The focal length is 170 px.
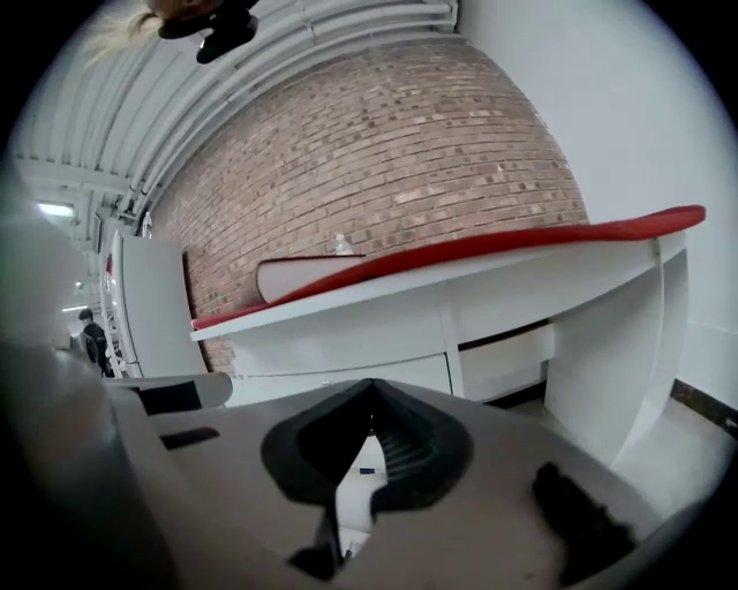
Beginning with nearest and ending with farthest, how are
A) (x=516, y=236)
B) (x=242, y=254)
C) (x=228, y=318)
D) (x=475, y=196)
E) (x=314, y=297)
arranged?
1. (x=516, y=236)
2. (x=314, y=297)
3. (x=228, y=318)
4. (x=475, y=196)
5. (x=242, y=254)

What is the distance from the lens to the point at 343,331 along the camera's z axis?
19.3 cm

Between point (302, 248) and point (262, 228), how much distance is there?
0.310 m

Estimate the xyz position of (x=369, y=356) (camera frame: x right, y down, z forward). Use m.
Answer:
(-0.004, 0.070, 0.190)

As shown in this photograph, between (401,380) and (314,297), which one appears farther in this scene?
(401,380)

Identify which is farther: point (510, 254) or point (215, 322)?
point (215, 322)

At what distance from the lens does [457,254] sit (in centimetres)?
10.4

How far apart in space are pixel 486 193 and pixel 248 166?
1.391 metres

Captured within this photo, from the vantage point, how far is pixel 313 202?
30.73 inches

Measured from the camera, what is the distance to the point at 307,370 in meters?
0.208

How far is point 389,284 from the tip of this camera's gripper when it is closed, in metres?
0.064

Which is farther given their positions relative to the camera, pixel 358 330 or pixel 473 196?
pixel 473 196

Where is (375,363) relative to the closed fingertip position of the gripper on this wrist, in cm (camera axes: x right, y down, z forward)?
(0.9, 2.5, 8.3)

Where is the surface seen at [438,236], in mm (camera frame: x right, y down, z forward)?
(280, -248, 698)

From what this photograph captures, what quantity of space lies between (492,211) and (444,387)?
806 millimetres

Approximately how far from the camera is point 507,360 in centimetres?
53.0

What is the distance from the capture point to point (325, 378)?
8.03 inches

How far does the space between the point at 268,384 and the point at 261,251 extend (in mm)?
872

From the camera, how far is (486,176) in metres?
0.629

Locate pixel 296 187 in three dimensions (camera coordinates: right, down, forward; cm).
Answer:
(-40.2, -56.7, 78.9)

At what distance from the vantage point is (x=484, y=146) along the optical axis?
1.994 feet

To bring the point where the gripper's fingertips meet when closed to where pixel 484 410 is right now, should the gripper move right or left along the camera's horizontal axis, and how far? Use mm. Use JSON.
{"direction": "right", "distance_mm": 52}

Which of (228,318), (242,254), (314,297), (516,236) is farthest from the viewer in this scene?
(242,254)

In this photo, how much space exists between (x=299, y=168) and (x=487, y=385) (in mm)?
1427

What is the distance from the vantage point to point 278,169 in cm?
80.1

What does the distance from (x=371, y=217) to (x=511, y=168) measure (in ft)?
2.417

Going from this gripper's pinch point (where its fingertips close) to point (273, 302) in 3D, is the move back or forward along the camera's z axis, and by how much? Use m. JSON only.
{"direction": "forward", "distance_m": 0.031}
